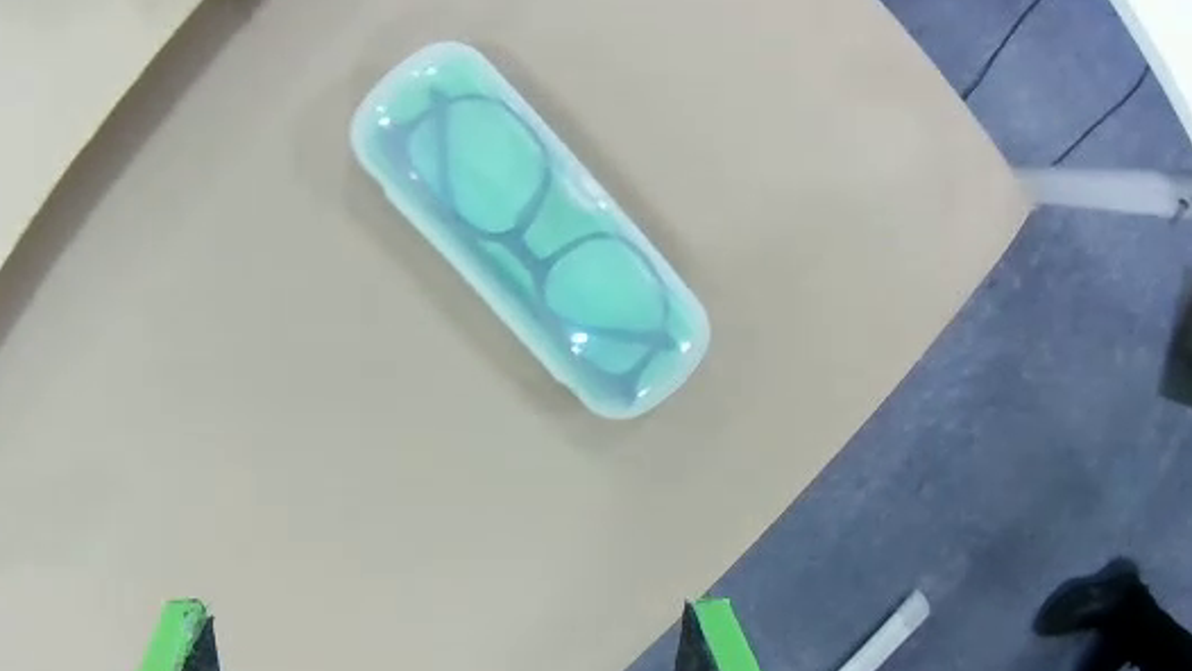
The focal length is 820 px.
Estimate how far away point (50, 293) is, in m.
0.314
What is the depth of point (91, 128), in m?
0.267
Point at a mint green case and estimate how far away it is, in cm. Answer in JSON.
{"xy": [456, 148], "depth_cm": 29.2}
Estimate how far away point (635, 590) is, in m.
0.366
